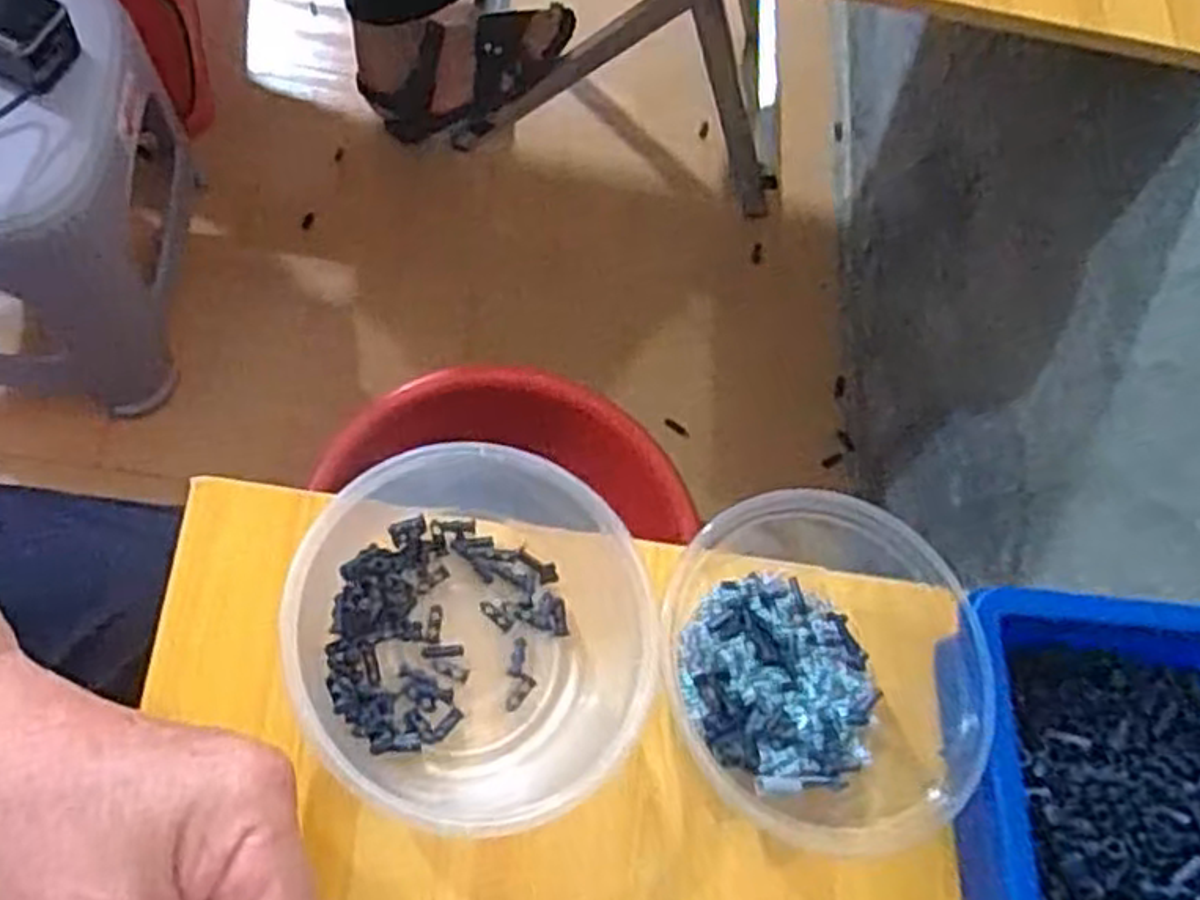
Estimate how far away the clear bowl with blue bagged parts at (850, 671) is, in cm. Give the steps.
Edges: (834, 492), (836, 855)
Actual size ≈ 15.4 cm
Apparent size = √((836 - 834)² + (855 - 492)²) = 363 px
Focal length ≈ 1010 px
Depth = focal length × actual size / apparent size = 1010 × 15.4 / 363 = 42.8 cm
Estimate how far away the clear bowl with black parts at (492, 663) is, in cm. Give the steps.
Edges: (469, 443), (469, 836)
Actual size ≈ 16.3 cm
Apparent size = 836 - 443 = 393 px
Depth = focal length × actual size / apparent size = 1010 × 16.3 / 393 = 41.9 cm
